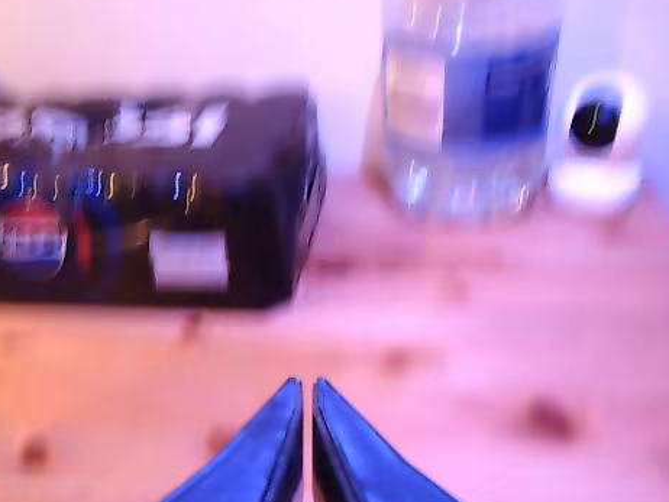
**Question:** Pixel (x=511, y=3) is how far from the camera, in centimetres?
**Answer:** 53.3

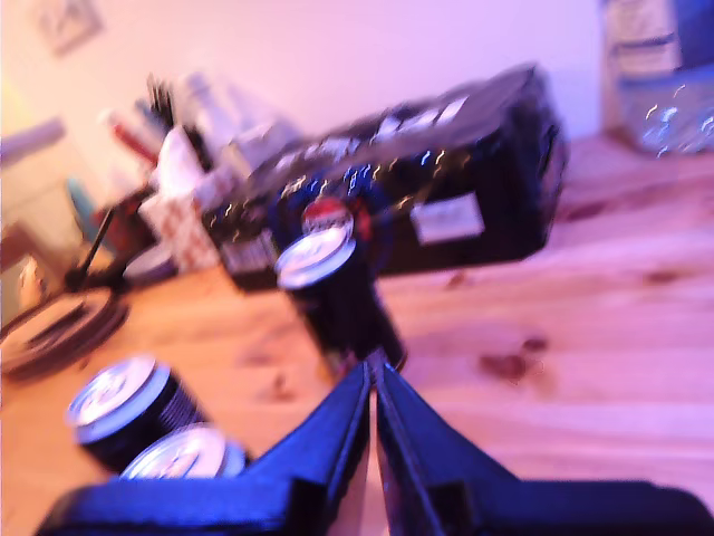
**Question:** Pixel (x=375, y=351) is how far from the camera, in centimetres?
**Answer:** 36.9

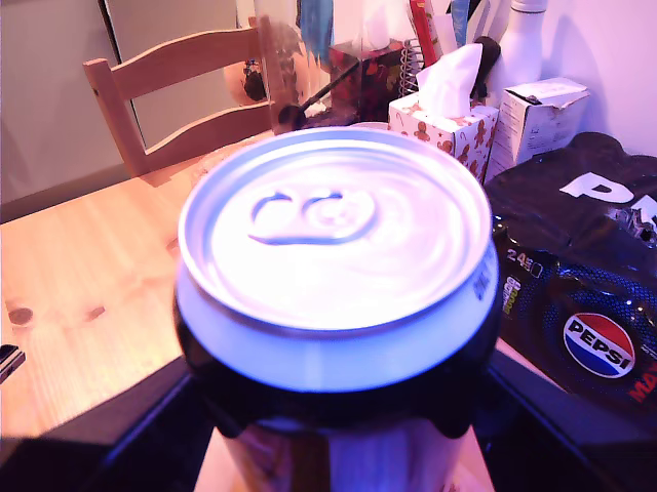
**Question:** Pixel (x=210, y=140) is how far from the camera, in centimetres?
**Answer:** 81.7

